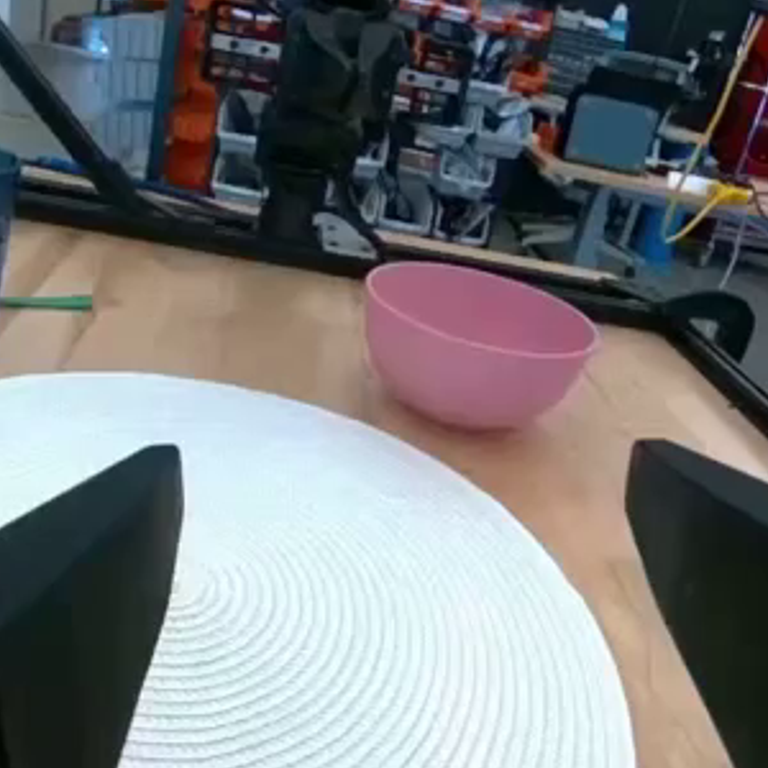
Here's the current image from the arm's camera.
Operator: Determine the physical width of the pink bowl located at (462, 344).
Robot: 0.126 m
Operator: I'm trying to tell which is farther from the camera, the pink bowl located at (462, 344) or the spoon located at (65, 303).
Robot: the spoon
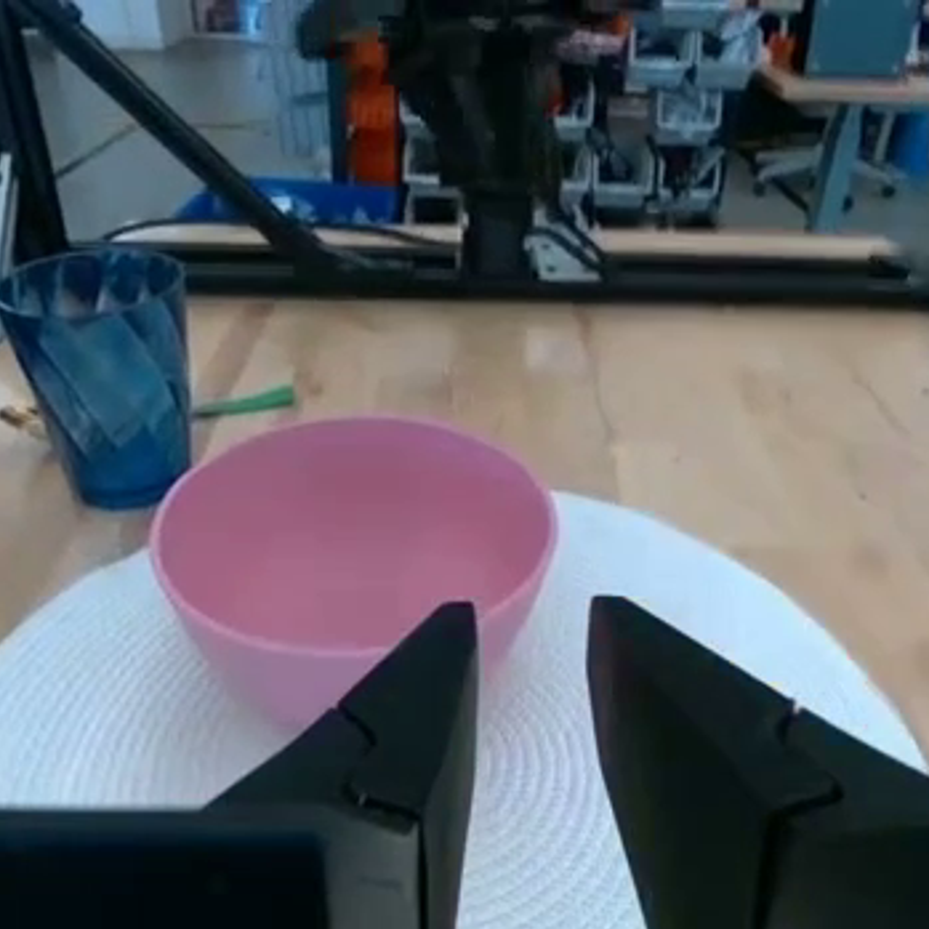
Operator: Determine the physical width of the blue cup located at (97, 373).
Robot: 0.073 m
